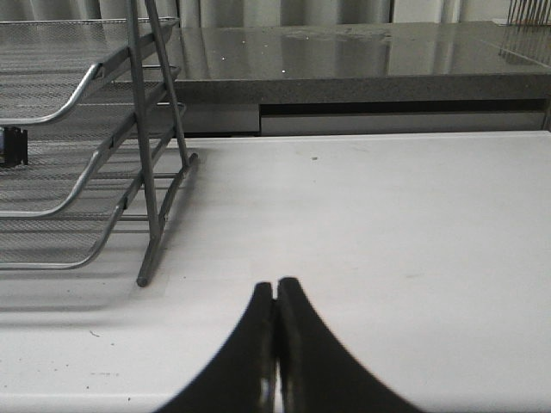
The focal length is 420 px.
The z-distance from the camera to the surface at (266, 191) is 53.3 centimeters.
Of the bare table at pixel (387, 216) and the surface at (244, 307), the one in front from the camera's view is the surface at (244, 307).
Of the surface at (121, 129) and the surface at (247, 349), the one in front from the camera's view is the surface at (247, 349).
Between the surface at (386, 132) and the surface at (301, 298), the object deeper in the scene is the surface at (386, 132).
